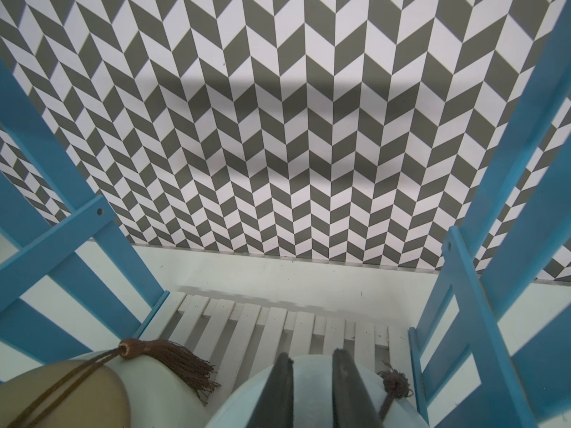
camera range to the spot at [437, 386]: 17.3 centimetres.
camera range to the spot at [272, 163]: 27.2 centimetres.
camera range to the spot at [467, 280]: 13.3 centimetres.
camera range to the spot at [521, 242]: 10.2 centimetres.
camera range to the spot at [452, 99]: 20.7 centimetres.
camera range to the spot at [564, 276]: 27.9 centimetres.
